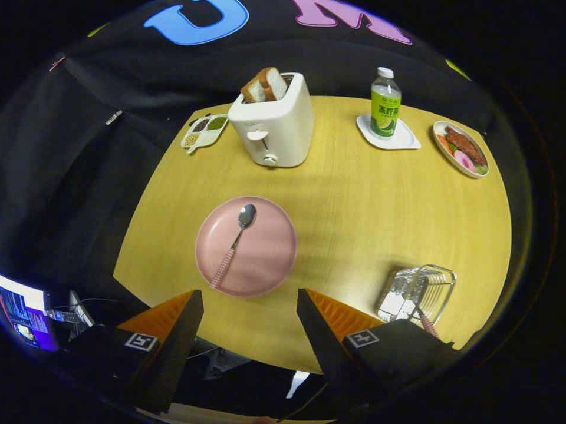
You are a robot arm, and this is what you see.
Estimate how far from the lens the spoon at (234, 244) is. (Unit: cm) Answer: 35.6 cm.
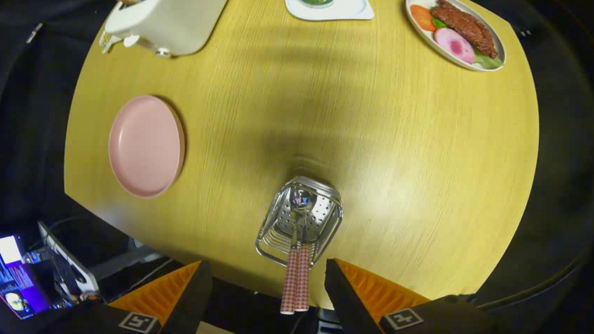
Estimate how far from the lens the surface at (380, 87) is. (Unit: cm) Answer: 30.5 cm.
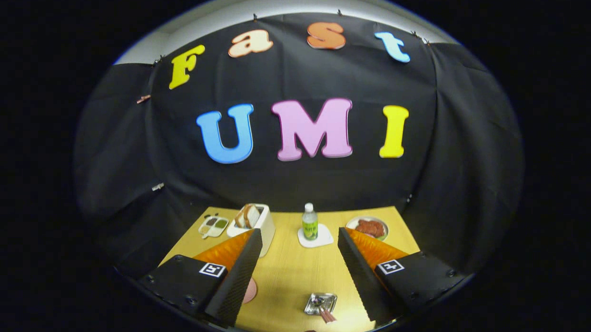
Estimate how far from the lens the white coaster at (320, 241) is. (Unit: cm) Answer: 58.2 cm.
